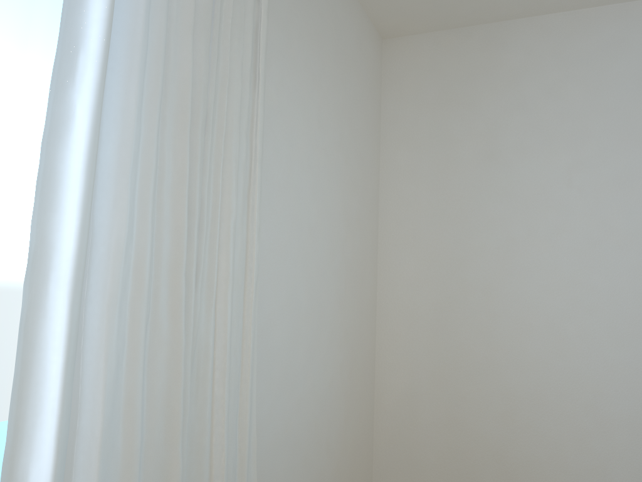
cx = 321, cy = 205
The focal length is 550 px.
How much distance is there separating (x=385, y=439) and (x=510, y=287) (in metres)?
0.97

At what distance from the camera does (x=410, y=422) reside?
2711mm

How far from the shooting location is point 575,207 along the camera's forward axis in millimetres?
2599

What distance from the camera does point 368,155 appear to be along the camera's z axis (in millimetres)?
2843

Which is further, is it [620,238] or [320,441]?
[620,238]

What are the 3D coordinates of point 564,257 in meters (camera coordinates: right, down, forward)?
(1.13, 0.24, 2.58)

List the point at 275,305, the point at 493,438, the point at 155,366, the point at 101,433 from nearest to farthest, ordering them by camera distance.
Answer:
the point at 101,433, the point at 155,366, the point at 275,305, the point at 493,438

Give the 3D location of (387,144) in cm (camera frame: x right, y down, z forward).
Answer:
(36, -34, 302)

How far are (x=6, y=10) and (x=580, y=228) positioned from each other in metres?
2.40

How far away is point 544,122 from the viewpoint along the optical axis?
2.72 metres

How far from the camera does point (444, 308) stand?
2746 mm

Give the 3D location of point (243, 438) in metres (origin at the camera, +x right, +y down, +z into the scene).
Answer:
(-0.21, 0.62, 1.48)

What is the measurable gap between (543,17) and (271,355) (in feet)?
7.15

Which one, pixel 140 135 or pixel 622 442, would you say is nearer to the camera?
pixel 140 135

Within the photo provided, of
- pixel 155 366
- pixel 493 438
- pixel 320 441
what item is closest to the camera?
pixel 155 366

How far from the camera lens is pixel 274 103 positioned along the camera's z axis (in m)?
1.89

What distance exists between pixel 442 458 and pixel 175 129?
2.14m

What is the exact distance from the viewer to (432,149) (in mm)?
2917

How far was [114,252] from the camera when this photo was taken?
105 cm

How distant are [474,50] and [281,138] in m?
1.50

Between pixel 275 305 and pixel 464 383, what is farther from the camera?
pixel 464 383

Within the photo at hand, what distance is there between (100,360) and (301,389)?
1.12m

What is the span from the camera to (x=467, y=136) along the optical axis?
2.86 meters
